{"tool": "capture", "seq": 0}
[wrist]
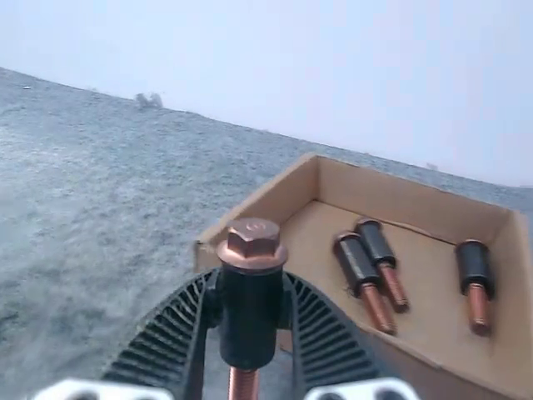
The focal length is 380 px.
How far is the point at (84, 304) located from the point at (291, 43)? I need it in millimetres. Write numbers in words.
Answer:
three hundred thirty-seven millimetres
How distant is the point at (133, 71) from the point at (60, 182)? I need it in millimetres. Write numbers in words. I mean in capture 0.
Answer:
two hundred thirty-two millimetres
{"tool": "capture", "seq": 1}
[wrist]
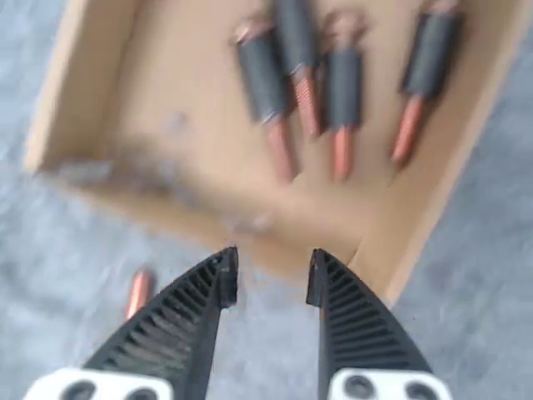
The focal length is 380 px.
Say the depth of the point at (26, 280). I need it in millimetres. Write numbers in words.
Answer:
two hundred two millimetres
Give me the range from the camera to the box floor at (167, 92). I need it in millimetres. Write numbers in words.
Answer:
one hundred ninety millimetres
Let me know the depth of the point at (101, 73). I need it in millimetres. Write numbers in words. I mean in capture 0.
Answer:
five hundred forty-eight millimetres
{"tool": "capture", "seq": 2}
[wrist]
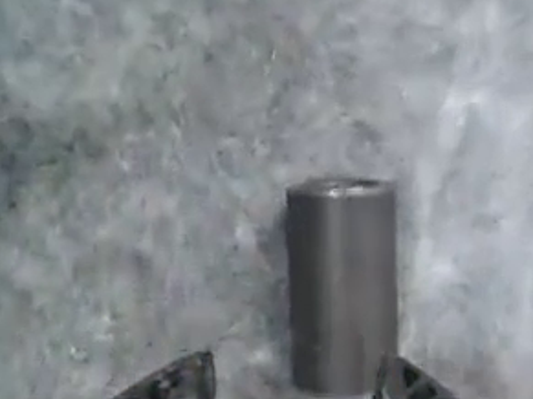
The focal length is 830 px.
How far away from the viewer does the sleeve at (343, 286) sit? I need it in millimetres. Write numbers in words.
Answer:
one hundred forty-one millimetres
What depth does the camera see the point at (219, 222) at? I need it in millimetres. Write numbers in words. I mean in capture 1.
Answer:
one hundred ninety-five millimetres
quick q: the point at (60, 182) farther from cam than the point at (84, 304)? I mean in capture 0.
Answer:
yes
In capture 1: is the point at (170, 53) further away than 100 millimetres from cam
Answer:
yes
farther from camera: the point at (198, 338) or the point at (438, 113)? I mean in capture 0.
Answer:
the point at (438, 113)
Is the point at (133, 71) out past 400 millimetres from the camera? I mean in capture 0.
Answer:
yes
